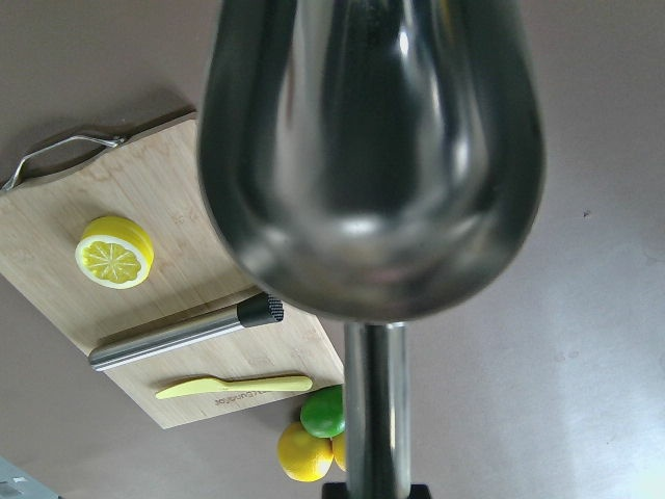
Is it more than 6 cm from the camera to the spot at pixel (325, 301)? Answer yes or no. yes
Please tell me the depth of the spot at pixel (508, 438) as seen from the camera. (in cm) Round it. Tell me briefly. In camera coordinates, the spot at pixel (508, 438) has a depth of 64 cm.
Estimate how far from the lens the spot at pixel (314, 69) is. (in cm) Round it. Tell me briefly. From where the picture was taken, the spot at pixel (314, 69) is about 11 cm away.
